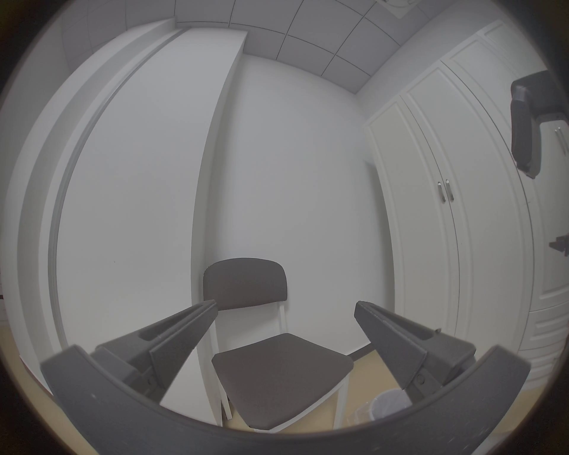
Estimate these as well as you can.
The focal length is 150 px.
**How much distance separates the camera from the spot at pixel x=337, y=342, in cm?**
Roughly 81.6 cm.

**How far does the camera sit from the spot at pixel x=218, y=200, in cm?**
Roughly 72.8 cm.

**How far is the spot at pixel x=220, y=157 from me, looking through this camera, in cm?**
Roughly 77.2 cm.

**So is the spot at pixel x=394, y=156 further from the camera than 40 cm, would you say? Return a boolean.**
True

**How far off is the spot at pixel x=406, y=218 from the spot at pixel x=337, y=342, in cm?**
Roughly 88.3 cm.

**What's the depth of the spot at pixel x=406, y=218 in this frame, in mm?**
Roughly 751 mm.

